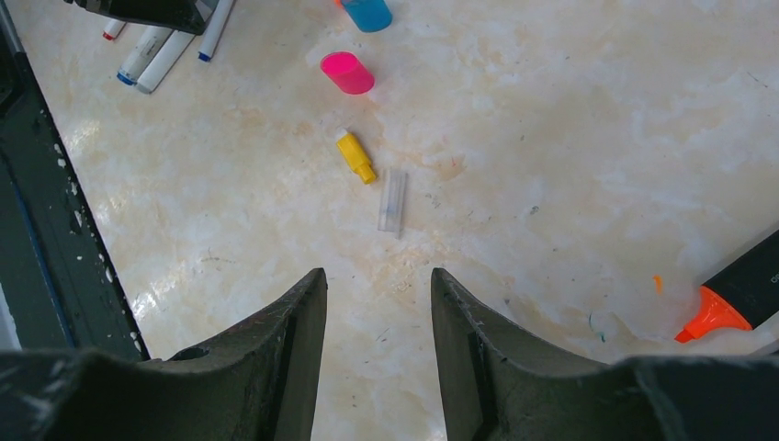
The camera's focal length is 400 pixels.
Input: The pink cap located at x=342, y=66 and the white pen located at x=212, y=36: distance? A rough figure will do.
Output: 6 inches
Input: What's the z-distance of the white pen located at x=212, y=36 from the camera? A rough figure will do.
Output: 13 inches
